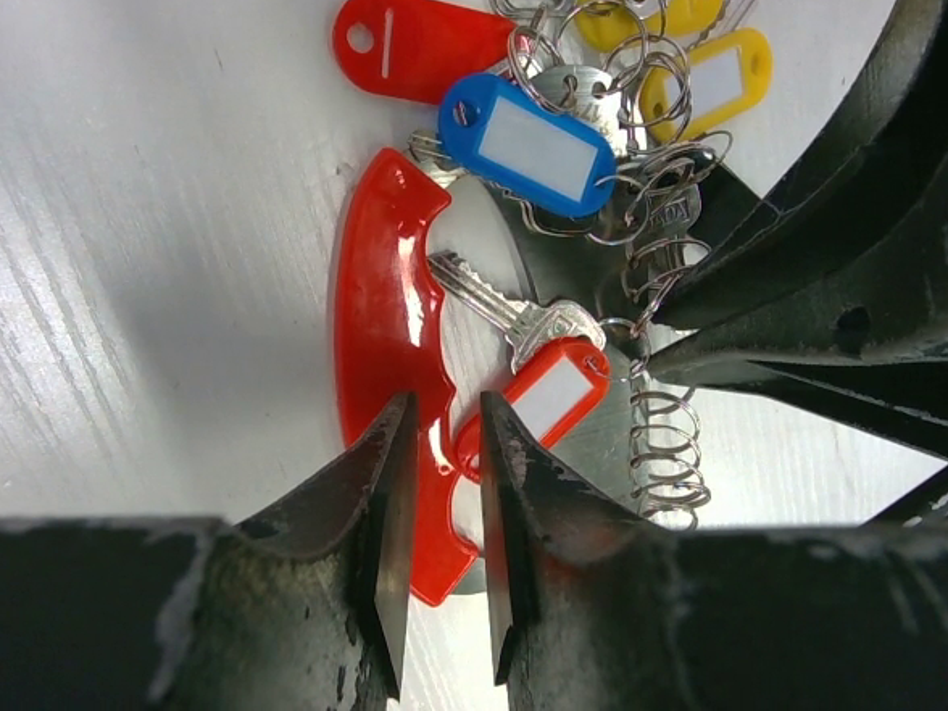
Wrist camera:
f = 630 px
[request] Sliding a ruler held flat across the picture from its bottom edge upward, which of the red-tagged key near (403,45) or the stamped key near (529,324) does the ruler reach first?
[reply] the stamped key
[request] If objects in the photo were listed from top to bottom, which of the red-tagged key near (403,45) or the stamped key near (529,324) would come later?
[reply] the stamped key
